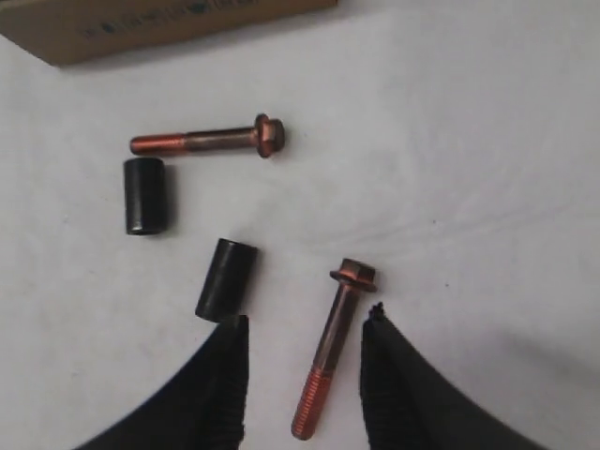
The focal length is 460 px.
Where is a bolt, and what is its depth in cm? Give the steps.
Location: (333, 352)
Endpoints: (291, 424), (360, 263)
Span in the image = sqrt((360 - 291)**2 + (424 - 263)**2) = 175 px
Physical span ~ 6.9 cm
Depth = focal length * physical span / span in the image = 460 * 6.9 / 175 = 18.1 cm
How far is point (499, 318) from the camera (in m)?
0.18
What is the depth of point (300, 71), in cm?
21.7
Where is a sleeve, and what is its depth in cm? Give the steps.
Location: (227, 277)
Endpoints: (214, 321), (240, 243)
Span in the image = sqrt((240 - 214)**2 + (321 - 243)**2) = 82 px
Physical span ~ 3.3 cm
Depth = focal length * physical span / span in the image = 460 * 3.3 / 82 = 18.5 cm
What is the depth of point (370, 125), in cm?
20.5
